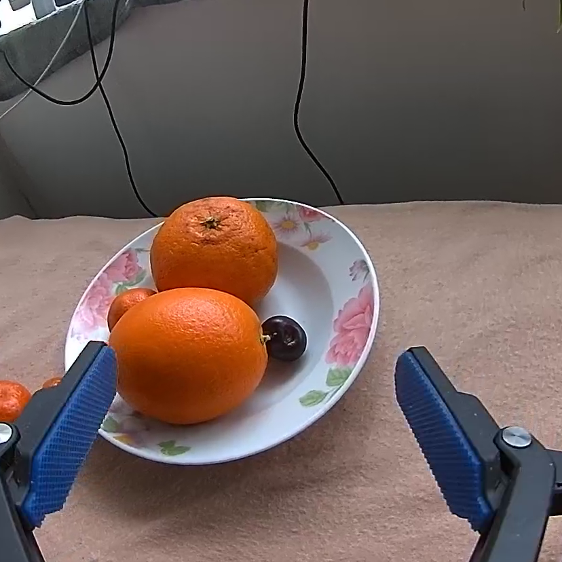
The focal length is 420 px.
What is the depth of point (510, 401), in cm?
16.1
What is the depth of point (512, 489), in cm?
5.4
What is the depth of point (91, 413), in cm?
9.2
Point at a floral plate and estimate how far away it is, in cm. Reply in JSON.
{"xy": [346, 347], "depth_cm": 18.5}
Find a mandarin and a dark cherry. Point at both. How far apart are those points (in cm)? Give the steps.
Mandarin: at (1, 401), depth ~ 20.0 cm
Dark cherry: at (286, 340), depth ~ 20.3 cm
Offset across the image ~ 17.0 cm
Depth offset = 20.3 - 20.0 = 0.3 cm
Distance = sqrt(offset across the image**2 + depth offset**2) = sqrt(17.0**2 + 0.3**2) = 17.0 cm
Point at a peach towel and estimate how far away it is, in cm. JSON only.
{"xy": [489, 320], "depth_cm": 19.8}
